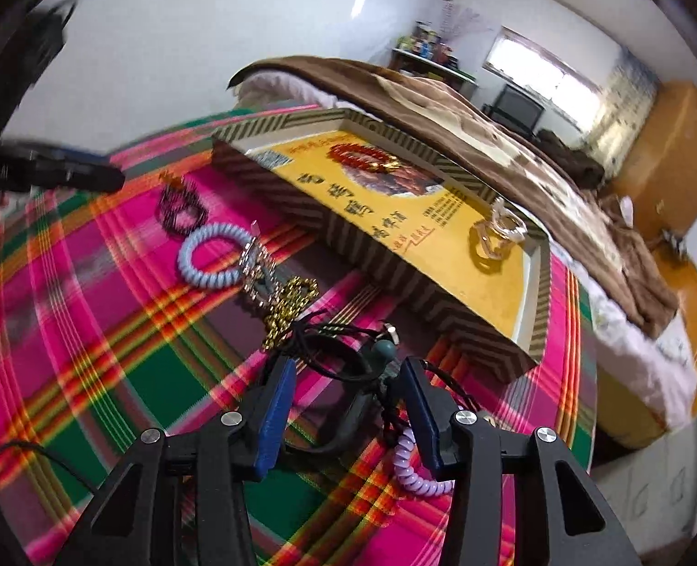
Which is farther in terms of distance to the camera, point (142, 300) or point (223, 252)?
point (223, 252)

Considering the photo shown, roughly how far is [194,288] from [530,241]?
36.3cm

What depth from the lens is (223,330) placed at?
5.58 inches

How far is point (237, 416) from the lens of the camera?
0.237 feet

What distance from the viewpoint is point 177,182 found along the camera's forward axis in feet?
0.648

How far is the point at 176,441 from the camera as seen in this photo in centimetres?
6.2

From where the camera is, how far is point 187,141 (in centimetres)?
25.6

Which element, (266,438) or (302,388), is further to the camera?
(302,388)

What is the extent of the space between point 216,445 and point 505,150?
1202 mm

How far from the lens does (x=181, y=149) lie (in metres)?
0.243

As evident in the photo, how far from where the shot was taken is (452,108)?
96.1 centimetres

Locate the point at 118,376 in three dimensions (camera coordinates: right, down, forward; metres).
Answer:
(-0.120, 0.047, 0.104)

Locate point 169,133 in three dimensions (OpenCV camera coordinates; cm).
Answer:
(-21.9, -18.7, 26.0)

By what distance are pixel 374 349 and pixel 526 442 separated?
9.3 cm

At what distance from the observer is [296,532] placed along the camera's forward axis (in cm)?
8.7

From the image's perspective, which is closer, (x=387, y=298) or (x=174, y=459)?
(x=174, y=459)

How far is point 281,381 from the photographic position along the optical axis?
0.093m

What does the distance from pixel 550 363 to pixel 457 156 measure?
52.3 cm

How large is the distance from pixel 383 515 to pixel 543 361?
0.187 m

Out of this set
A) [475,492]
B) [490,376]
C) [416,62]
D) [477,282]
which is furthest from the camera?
[416,62]

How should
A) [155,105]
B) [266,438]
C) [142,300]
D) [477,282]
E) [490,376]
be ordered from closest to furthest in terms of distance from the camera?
[266,438]
[142,300]
[490,376]
[477,282]
[155,105]

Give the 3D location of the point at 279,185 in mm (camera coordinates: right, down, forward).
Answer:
(-51, -72, 195)

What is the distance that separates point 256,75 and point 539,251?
2.679ft
